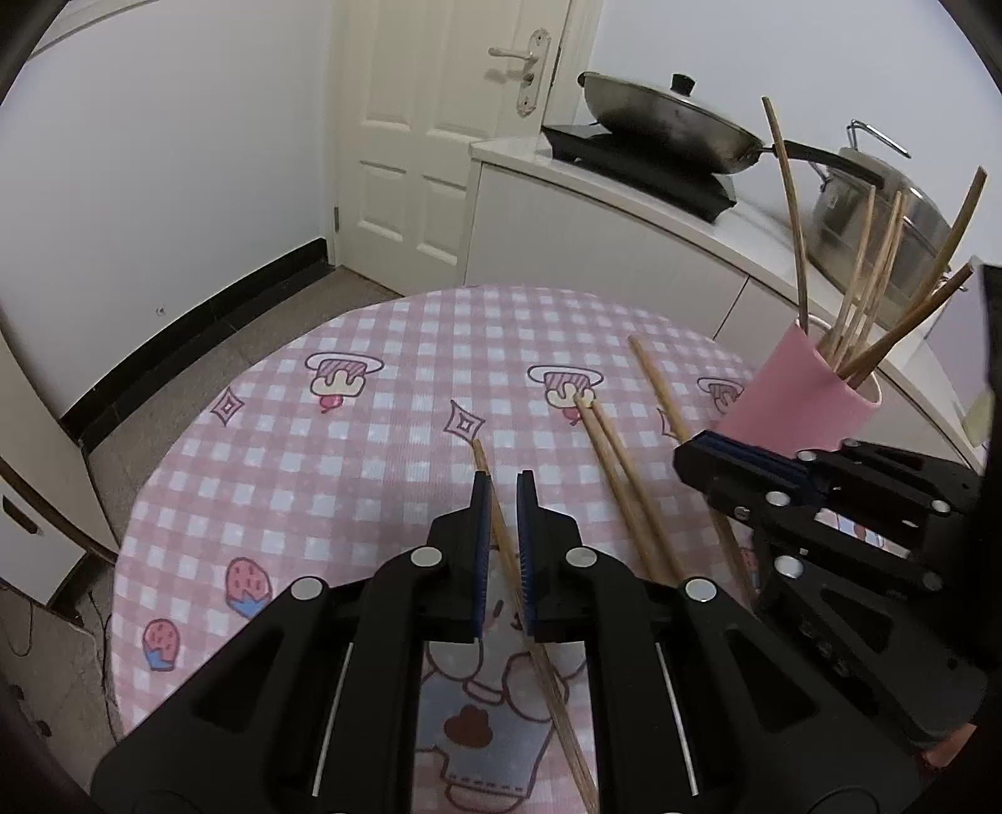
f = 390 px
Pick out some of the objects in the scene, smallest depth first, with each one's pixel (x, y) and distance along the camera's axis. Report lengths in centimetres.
1. pink cup: [795, 402]; 17.3 cm
2. wooden chopstick: [676, 571]; 17.6 cm
3. wooden chopstick: [644, 544]; 18.8 cm
4. wooden chopstick: [731, 548]; 19.0 cm
5. metal frying pan: [694, 133]; 39.9 cm
6. black induction cooktop: [646, 166]; 41.4 cm
7. white cabinet: [526, 230]; 49.7 cm
8. white door: [421, 84]; 87.7 cm

